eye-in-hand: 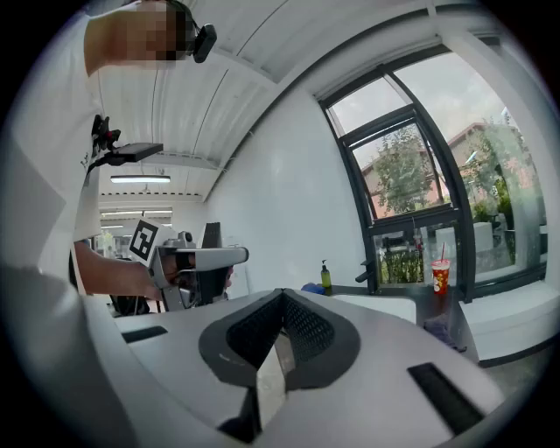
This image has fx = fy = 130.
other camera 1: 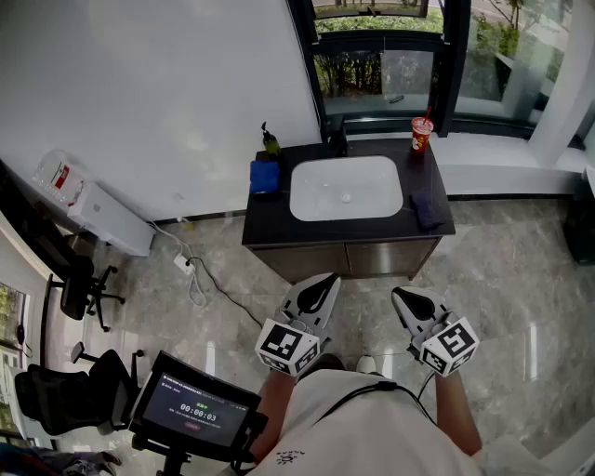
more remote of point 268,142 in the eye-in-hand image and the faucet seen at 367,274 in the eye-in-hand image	point 268,142 in the eye-in-hand image
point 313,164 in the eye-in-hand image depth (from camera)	3 feet
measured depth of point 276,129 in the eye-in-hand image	4 feet
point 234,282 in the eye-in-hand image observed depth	6 feet
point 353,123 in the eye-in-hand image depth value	3 feet
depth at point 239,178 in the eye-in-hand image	7 feet
